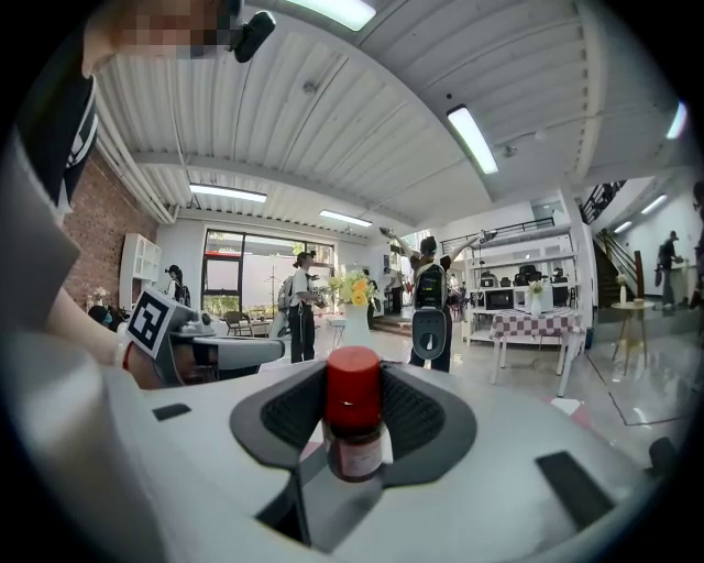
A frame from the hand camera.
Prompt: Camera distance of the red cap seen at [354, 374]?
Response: roughly 82 mm

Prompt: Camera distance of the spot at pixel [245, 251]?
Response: roughly 3712 mm

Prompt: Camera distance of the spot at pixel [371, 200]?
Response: roughly 3261 mm

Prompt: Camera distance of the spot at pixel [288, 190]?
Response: roughly 2757 mm

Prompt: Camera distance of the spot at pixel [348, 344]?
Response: roughly 487 mm

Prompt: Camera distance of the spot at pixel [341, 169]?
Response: roughly 2311 mm

